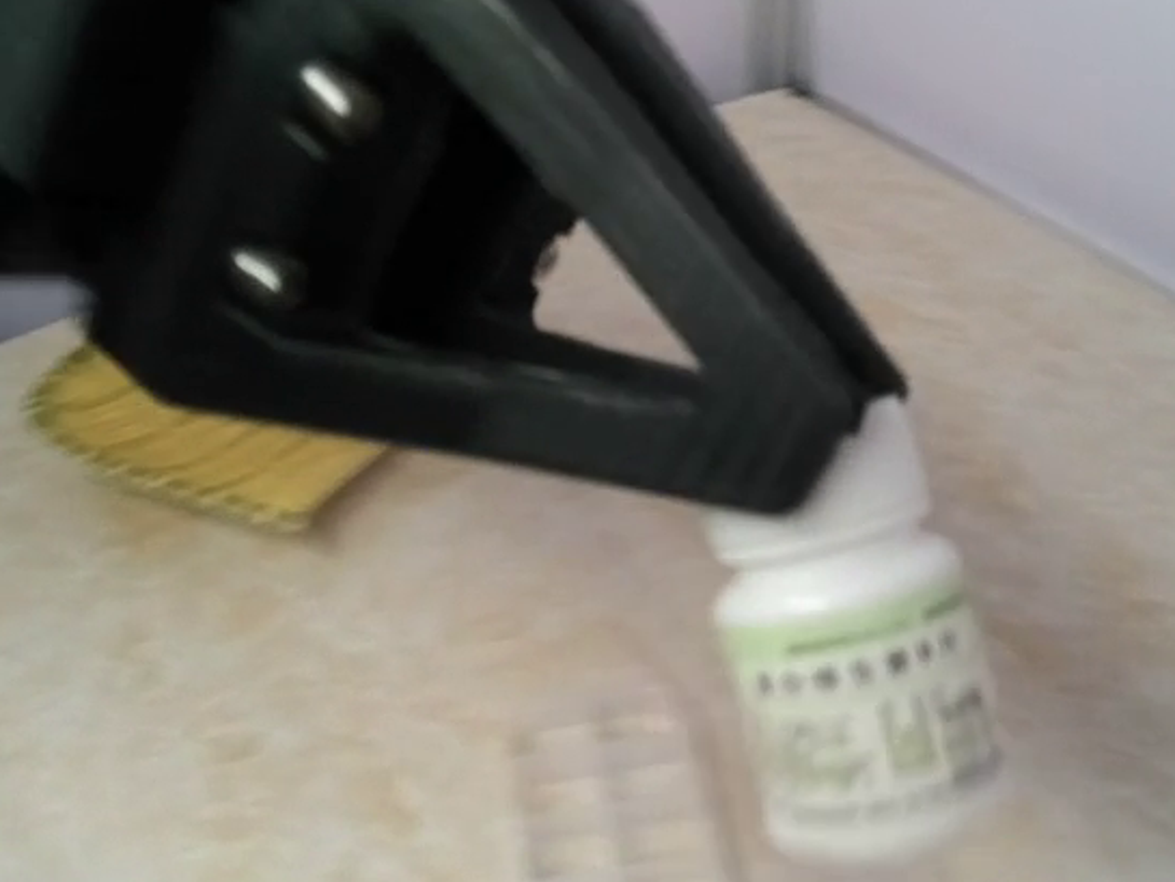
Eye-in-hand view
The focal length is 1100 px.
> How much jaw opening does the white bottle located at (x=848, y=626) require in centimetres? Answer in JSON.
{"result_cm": 2.7}
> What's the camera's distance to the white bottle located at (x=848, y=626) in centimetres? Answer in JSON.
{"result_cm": 11.4}
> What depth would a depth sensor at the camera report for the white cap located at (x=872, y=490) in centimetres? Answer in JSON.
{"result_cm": 11.5}
